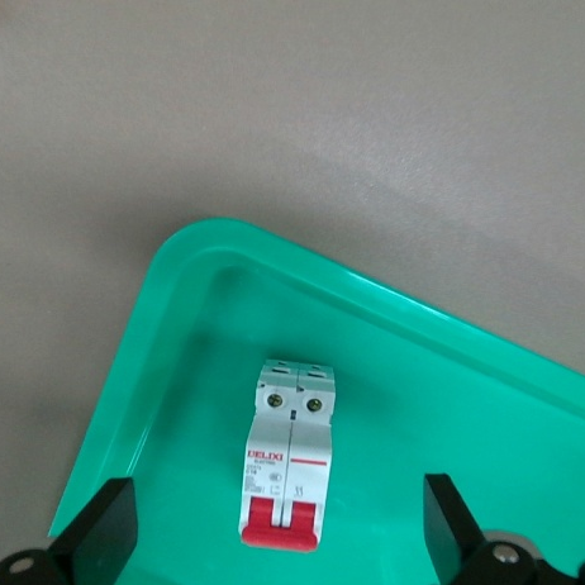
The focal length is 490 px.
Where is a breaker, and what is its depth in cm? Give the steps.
Location: (288, 456)
Opposite edges: (245, 450), (331, 460)
Apparent size = √((331 - 245)² + (460 - 450)²) = 87 px
Physical size ≈ 3.5 cm
Distance = focal length × physical size / apparent size = 490 × 3.5 / 87 = 19.7 cm
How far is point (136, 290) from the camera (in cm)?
25.3
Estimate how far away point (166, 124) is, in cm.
23.6
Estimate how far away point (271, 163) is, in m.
0.239
